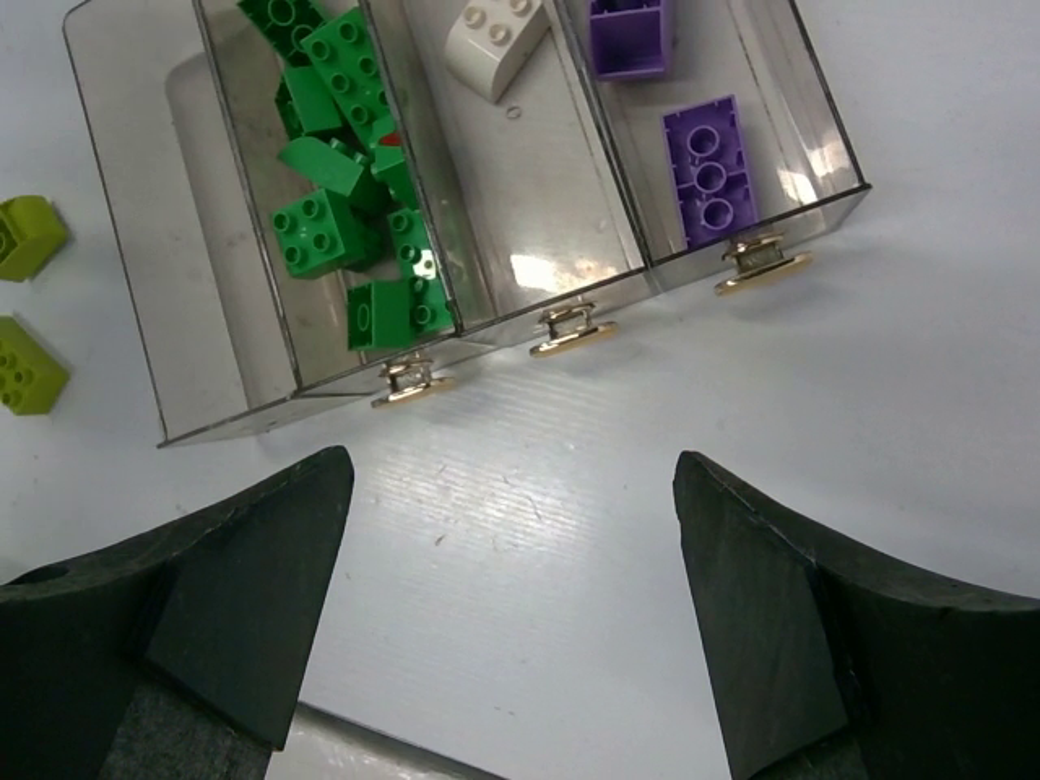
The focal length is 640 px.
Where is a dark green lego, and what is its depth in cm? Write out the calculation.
Pixel: (322, 239)
Endpoints: (282, 249), (362, 223)
Span in the image = √((362 - 282)² + (249 - 223)²) = 84 px
Actual span ≈ 3.9 cm
Depth = focal length × actual span / span in the image = 640 × 3.9 / 84 = 29.7 cm
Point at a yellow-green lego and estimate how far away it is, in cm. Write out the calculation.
Pixel: (34, 234)
Endpoints: (34, 195), (34, 275)
Span in the image = 275 - 195 = 80 px
Actual span ≈ 4.9 cm
Depth = focal length × actual span / span in the image = 640 × 4.9 / 80 = 39.2 cm
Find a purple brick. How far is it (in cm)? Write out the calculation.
Pixel: (702, 137)
Endpoints: (675, 179), (747, 165)
Span in the image = √((747 - 675)² + (179 - 165)²) = 73 px
Actual span ≈ 3.1 cm
Depth = focal length × actual span / span in the image = 640 × 3.1 / 73 = 27.2 cm
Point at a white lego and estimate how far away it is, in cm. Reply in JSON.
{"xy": [496, 33], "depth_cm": 29.6}
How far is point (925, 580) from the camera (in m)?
0.08
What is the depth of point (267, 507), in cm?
10.6
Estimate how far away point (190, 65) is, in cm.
36.9
